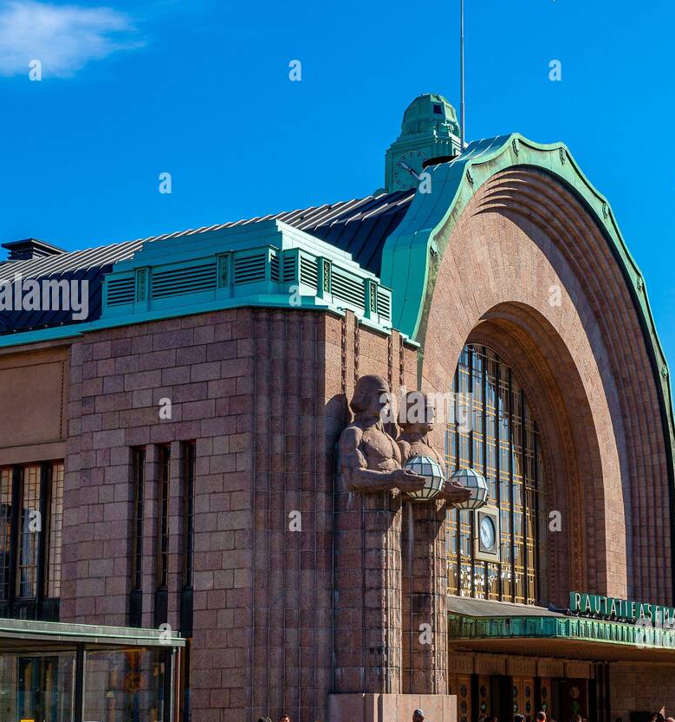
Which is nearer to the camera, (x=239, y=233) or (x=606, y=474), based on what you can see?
(x=239, y=233)

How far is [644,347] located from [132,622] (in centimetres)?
2392

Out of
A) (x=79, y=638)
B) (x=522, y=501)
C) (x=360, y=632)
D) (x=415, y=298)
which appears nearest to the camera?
(x=79, y=638)

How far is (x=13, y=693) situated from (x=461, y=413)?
65.9ft

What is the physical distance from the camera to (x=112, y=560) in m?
30.6

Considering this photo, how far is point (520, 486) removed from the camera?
42501mm

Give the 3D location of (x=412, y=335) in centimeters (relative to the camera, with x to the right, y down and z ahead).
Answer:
(192, -64, 3403)

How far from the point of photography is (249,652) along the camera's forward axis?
91.7ft

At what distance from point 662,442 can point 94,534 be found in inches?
924

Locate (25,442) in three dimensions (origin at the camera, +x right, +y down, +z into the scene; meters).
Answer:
(-7.56, 1.99, 33.01)

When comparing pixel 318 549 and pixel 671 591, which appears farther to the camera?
pixel 671 591

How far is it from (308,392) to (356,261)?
8095mm

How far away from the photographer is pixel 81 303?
4156 cm

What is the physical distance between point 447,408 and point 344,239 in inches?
230

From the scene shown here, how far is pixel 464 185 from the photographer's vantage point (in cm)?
3741

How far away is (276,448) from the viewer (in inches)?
1145

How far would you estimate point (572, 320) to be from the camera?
44.2 m

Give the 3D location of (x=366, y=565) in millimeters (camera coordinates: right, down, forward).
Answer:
(632, 4430, 28823)

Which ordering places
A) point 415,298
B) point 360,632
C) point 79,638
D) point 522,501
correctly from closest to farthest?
point 79,638 → point 360,632 → point 415,298 → point 522,501

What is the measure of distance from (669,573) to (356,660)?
20930 mm

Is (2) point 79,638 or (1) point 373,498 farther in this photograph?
(1) point 373,498

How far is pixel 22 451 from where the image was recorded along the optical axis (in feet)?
108

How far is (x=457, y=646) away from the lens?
1356 inches
